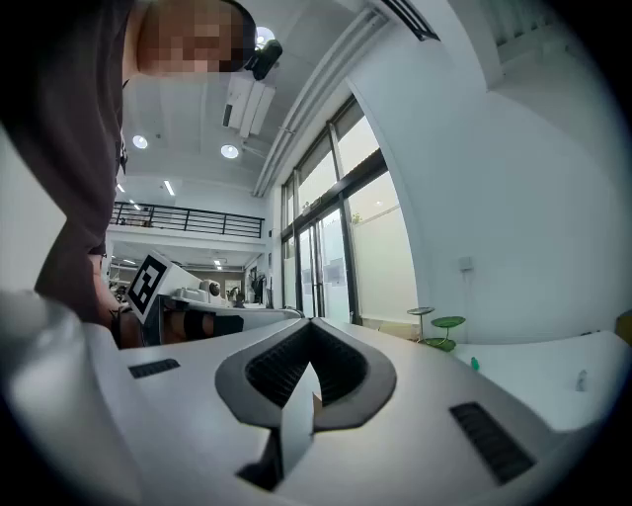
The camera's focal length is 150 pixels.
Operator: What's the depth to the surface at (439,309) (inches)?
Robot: about 31.9in
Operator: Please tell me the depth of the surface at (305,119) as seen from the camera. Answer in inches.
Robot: about 111.9in
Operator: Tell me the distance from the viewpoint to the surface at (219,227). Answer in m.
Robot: about 4.645m
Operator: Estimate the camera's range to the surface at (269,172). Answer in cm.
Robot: about 460.5cm
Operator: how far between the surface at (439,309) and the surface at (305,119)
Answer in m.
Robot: about 4.172m
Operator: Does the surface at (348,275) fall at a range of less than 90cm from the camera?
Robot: no
